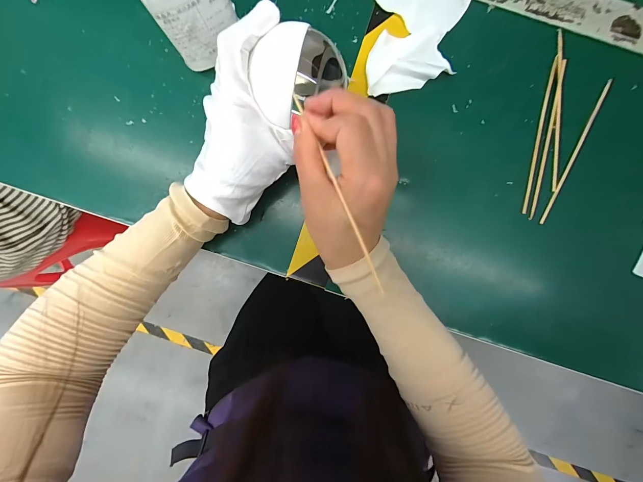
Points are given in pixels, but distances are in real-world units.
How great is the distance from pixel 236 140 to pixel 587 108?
321 mm

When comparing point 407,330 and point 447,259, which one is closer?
point 407,330

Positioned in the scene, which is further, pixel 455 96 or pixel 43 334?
pixel 455 96

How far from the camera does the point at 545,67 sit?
0.27 meters

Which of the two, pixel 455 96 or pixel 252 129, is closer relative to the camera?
pixel 252 129

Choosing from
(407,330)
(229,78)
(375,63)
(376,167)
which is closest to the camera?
(376,167)

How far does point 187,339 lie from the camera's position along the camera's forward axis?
41.85 inches

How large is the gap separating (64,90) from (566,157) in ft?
2.20

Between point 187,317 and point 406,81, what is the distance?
1076 millimetres

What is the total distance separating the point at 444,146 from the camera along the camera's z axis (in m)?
0.27

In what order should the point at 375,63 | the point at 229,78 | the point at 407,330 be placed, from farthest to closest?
the point at 375,63, the point at 407,330, the point at 229,78

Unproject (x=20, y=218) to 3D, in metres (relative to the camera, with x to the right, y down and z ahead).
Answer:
(-0.506, -0.038, 0.481)

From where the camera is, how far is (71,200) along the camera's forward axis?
52.9 centimetres

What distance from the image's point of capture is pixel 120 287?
22.4cm

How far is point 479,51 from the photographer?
268mm

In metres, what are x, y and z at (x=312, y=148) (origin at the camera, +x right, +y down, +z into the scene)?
(-0.006, -0.059, 0.184)

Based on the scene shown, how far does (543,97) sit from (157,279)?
0.38m

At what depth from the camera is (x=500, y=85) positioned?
10.50 inches

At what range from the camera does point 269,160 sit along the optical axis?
218 millimetres

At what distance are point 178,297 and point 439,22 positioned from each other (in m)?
1.10

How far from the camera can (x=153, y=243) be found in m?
0.22

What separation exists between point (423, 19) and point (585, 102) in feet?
0.56

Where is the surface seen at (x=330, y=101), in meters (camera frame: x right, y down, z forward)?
(0.005, -0.089, 0.183)
